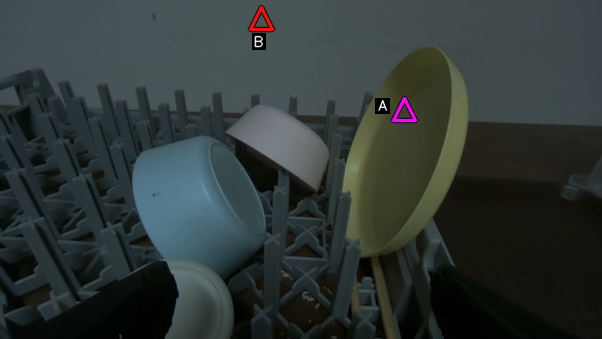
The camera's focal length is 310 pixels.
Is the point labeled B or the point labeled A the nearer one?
the point labeled A
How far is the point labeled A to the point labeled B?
34.3 cm
